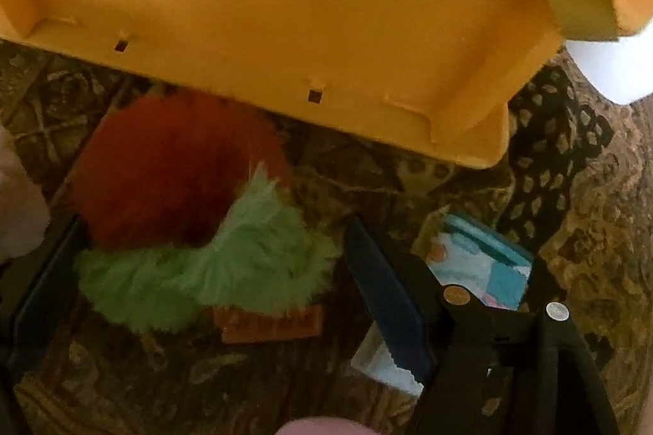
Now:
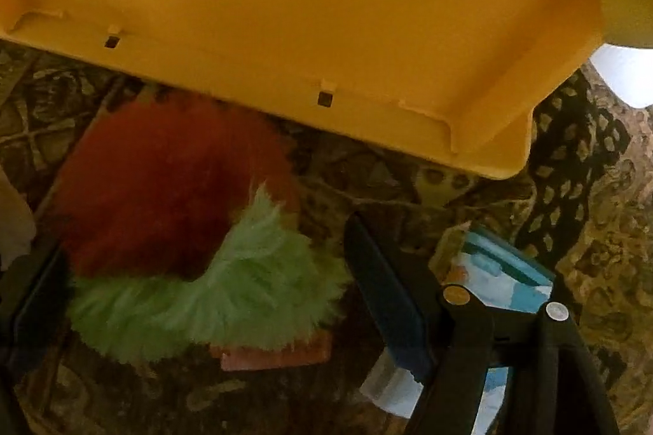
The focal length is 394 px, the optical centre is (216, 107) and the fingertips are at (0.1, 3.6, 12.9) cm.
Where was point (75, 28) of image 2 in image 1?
[87, 33]
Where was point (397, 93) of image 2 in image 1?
[381, 90]
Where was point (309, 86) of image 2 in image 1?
[301, 84]
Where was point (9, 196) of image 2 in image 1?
[26, 187]
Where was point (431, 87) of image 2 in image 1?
[411, 84]
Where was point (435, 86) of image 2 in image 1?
[415, 83]
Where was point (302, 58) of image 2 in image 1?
[293, 59]
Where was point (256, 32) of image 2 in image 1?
[252, 35]
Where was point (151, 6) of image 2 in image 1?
[157, 13]
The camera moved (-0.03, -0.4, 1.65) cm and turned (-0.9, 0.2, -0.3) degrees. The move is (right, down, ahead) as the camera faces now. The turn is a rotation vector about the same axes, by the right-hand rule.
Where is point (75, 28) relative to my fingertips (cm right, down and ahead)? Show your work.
Same point in image 1: (87, 33)
Lens distortion: too large to triangulate
Depth by eye ≈ 17.4 cm
Right of the camera ≈ -6.6 cm
Down from the camera ≈ -3.7 cm
Offset = (right, down, depth) − fingertips = (-6.6, -3.7, 17.4) − (0.1, 3.6, 12.9) = (-6.7, -7.3, 4.5) cm
Between the fingers? no
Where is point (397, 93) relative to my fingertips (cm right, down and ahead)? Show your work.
Same point in image 1: (381, 90)
Lens distortion: too large to triangulate
Depth by eye ≈ 14.0 cm
Right of the camera ≈ 6.9 cm
Down from the camera ≈ -0.5 cm
Offset = (right, down, depth) − fingertips = (6.9, -0.5, 14.0) − (0.1, 3.6, 12.9) = (6.8, -4.1, 1.1) cm
Between the fingers? no
